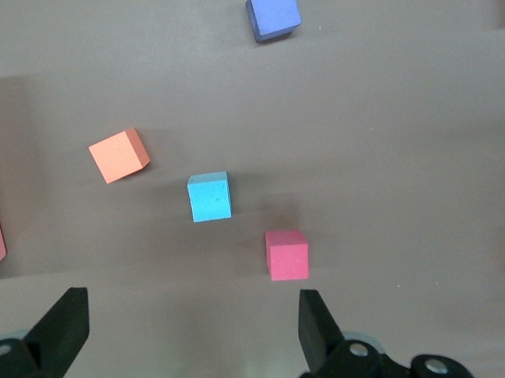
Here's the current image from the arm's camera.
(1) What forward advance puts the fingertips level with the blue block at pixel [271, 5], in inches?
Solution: 13.4in
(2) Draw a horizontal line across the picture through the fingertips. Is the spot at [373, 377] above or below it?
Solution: below
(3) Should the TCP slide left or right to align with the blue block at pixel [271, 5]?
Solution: right
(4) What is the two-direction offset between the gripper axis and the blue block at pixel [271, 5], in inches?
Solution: right 3.3in; up 9.7in
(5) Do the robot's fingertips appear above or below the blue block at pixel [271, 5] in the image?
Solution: below
